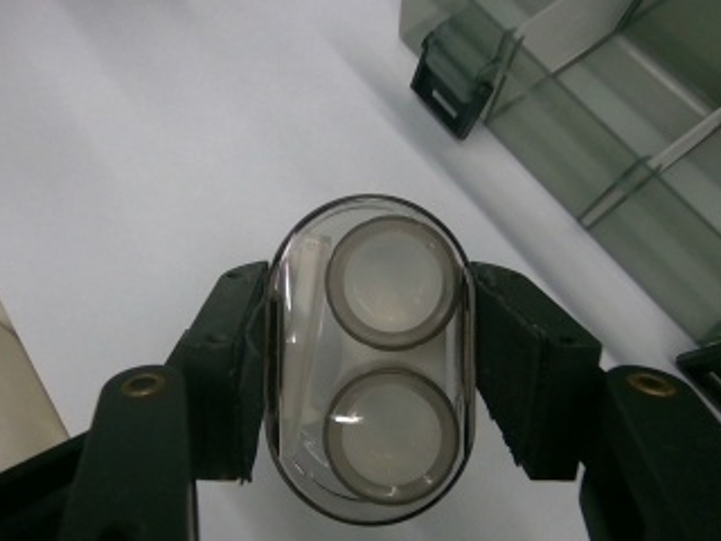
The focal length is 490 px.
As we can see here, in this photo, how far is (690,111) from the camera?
0.174 meters

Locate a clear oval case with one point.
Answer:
[370,280]

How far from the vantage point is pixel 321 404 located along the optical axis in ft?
0.275

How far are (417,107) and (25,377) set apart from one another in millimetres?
178

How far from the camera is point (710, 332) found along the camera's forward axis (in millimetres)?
140

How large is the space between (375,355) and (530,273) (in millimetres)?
90

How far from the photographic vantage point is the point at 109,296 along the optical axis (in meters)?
0.156

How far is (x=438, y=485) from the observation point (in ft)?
0.268

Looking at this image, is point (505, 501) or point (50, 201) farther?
point (50, 201)

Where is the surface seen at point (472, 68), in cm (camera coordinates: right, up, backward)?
(3.2, 5.9, -14.4)

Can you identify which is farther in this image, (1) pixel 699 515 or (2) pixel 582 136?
(2) pixel 582 136

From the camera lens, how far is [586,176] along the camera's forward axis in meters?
0.142

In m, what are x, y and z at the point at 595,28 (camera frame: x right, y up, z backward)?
(0.078, 0.080, -0.167)

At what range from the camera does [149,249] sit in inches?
6.33

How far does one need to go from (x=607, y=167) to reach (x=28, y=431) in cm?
20.4

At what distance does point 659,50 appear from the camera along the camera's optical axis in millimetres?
176

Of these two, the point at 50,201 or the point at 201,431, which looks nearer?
the point at 201,431

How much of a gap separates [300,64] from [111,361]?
0.410 ft
